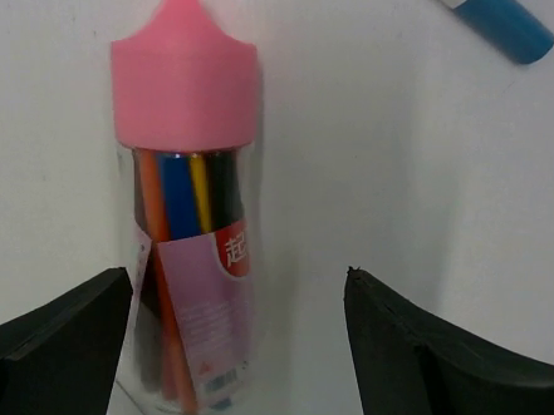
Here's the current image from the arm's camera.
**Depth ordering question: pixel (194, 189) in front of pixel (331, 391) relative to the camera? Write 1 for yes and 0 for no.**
1

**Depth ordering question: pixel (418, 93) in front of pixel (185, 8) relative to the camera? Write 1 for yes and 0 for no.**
0

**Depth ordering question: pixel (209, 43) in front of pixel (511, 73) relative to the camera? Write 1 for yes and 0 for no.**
1

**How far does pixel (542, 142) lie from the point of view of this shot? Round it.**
17 cm.

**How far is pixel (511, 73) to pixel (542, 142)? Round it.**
3 cm.

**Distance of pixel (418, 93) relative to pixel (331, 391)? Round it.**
13 cm.

